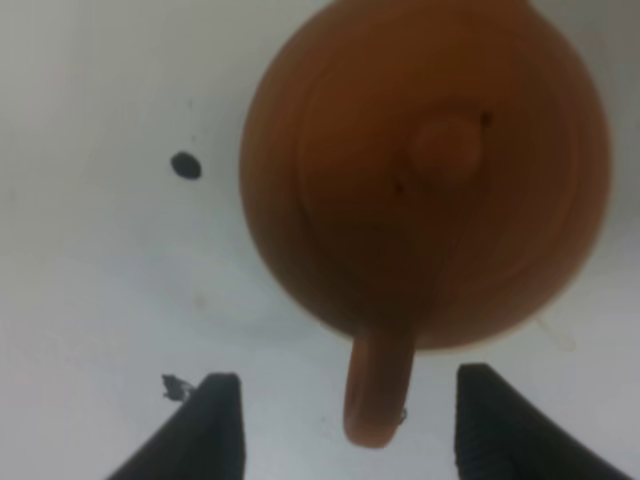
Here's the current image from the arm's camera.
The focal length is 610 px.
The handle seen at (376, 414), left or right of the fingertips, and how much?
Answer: right by 12 mm
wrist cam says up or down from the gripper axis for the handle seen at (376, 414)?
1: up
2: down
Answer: 2
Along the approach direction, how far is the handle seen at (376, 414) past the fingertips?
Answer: 26 mm
